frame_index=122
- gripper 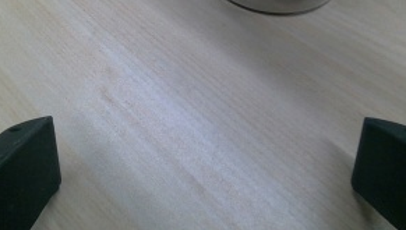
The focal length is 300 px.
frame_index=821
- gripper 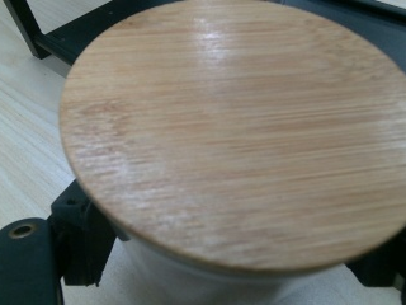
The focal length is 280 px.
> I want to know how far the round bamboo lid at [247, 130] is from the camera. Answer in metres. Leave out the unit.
0.044
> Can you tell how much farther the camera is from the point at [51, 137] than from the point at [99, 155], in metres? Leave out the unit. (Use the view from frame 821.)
0.110
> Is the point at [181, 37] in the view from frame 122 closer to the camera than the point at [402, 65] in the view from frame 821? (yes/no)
yes
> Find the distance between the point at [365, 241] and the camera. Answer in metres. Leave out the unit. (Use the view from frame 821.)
0.036
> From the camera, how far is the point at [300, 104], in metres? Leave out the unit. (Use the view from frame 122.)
0.113
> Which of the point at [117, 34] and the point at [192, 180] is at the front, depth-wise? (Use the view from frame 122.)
point at [192, 180]
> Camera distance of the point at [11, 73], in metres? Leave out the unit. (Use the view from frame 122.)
0.109
